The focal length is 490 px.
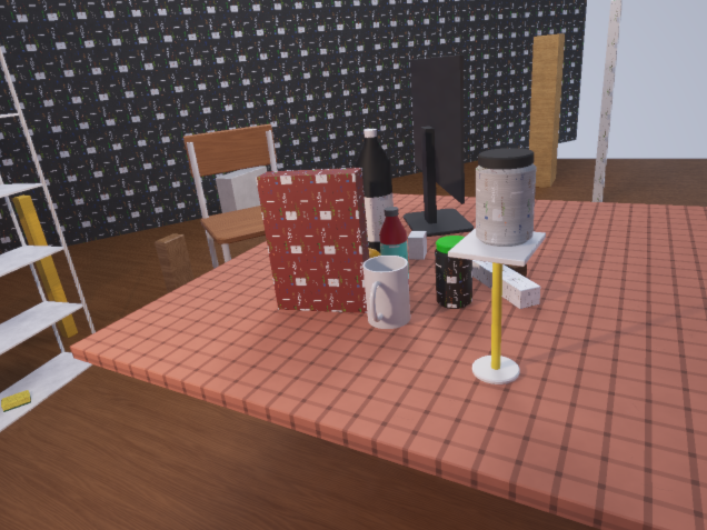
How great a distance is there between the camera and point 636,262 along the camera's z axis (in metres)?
1.08

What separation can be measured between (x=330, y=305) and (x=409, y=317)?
0.541 ft

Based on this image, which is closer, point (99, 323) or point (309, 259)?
point (309, 259)

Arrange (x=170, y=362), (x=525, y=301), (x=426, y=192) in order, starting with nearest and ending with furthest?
(x=170, y=362) < (x=525, y=301) < (x=426, y=192)

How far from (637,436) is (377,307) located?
0.45 meters

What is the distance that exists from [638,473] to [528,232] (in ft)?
1.02

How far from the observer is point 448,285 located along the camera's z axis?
941 mm

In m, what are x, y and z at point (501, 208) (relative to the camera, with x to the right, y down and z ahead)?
(0.193, -0.074, 0.638)

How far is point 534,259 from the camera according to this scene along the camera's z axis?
115.1cm

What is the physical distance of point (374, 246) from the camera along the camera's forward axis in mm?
1254

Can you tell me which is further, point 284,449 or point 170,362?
point 284,449

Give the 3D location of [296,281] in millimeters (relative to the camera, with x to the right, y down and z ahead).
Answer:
(-116, 34, 994)

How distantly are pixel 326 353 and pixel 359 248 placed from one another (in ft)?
0.68

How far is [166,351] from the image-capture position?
91.4 centimetres

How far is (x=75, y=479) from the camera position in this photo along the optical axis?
4.887 ft

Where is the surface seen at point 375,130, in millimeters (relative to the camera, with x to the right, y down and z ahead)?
(52, -322, 1177)

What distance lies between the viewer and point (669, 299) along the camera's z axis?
3.015ft

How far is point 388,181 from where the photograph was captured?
1.21m

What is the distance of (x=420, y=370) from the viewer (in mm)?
784

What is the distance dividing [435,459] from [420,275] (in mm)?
565

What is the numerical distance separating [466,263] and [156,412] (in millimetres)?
1345

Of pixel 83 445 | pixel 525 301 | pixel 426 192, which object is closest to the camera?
pixel 525 301

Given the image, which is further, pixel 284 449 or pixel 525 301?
pixel 284 449
